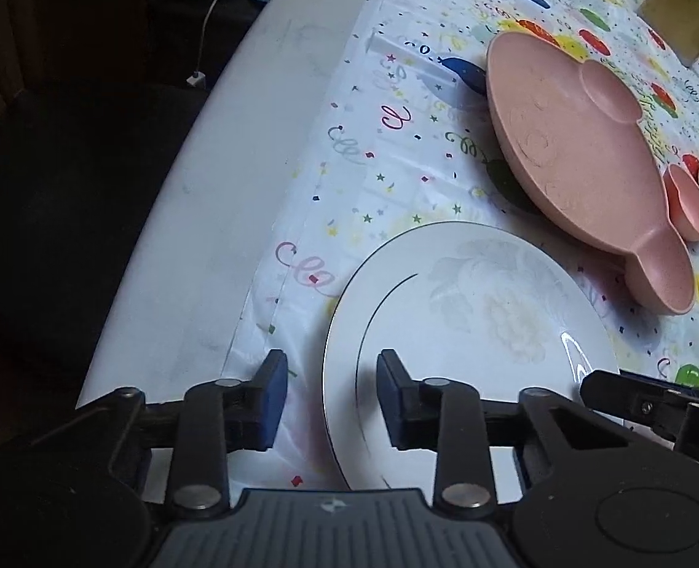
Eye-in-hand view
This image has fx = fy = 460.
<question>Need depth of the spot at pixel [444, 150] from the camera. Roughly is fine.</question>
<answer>246 mm</answer>
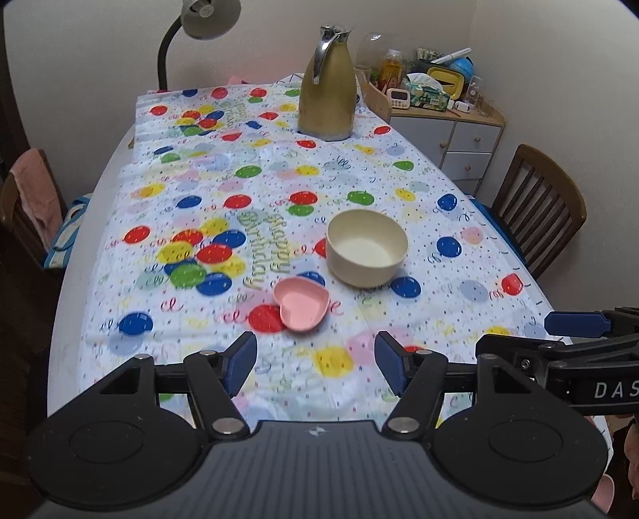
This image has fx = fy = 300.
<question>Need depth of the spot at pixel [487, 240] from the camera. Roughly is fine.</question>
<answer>465 mm</answer>
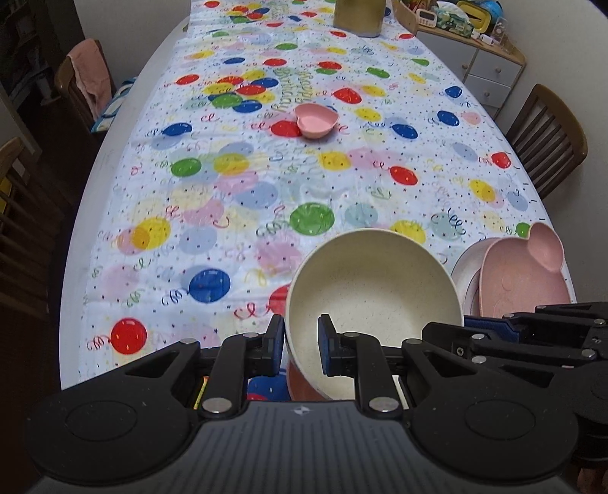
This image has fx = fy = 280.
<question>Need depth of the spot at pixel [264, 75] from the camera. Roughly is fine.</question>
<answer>465 mm</answer>
